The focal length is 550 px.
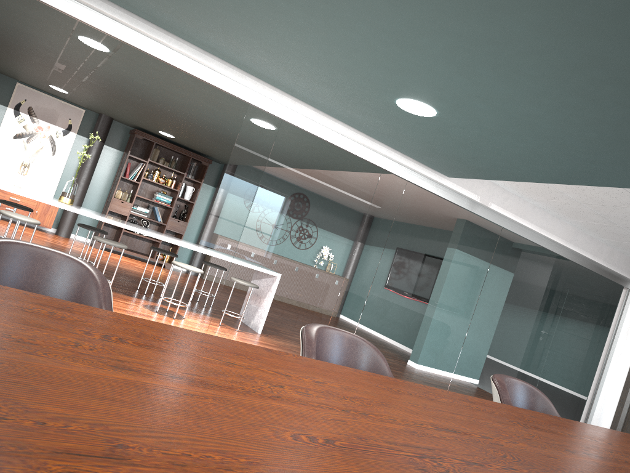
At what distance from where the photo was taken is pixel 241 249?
4.00 m

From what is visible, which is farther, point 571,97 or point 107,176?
point 107,176

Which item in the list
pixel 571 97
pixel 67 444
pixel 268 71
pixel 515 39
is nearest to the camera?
pixel 67 444

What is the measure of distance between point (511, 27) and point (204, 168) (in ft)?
25.7

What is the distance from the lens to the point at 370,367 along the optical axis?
2124mm

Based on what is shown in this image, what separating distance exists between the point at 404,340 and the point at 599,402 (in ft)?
10.3

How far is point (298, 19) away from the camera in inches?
102

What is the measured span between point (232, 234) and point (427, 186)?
181 cm

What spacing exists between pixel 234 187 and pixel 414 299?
1976 millimetres

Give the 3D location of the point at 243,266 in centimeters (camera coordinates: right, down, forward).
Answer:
(-53, 22, 403)

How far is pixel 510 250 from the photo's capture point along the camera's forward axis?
5.39 metres

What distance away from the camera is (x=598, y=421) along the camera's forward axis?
6.37m

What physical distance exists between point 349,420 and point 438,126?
2659 millimetres

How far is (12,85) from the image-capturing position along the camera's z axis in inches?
322

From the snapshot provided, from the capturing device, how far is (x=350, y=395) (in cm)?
134

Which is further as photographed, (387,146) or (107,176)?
(107,176)

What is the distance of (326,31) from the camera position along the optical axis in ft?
8.55

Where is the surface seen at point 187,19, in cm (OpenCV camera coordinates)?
(-72, -123, 309)

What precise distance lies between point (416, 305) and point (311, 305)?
3.53 feet

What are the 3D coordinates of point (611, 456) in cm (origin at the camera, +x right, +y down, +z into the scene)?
(96, 71, 177)

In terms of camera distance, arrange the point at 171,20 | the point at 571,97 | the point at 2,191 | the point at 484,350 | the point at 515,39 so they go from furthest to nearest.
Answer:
the point at 2,191, the point at 484,350, the point at 171,20, the point at 571,97, the point at 515,39

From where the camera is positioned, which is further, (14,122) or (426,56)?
(14,122)

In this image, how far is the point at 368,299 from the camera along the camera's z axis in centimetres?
462
